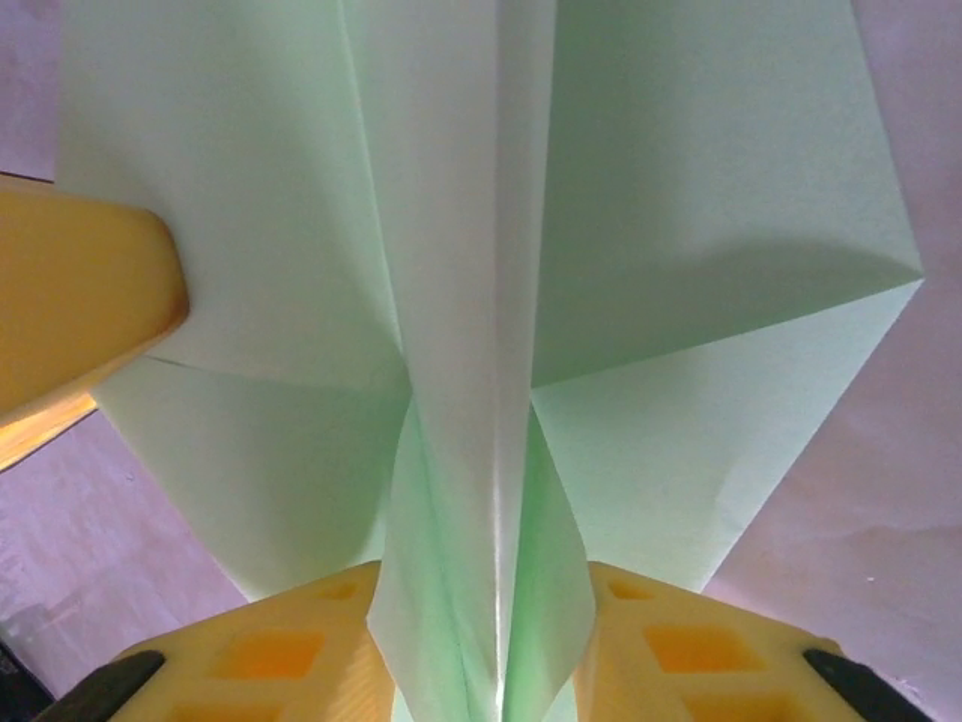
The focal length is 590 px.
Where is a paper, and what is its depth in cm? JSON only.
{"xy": [623, 209], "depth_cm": 9.2}
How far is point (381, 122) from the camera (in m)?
0.08
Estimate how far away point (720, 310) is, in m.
0.09
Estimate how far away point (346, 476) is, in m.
0.09
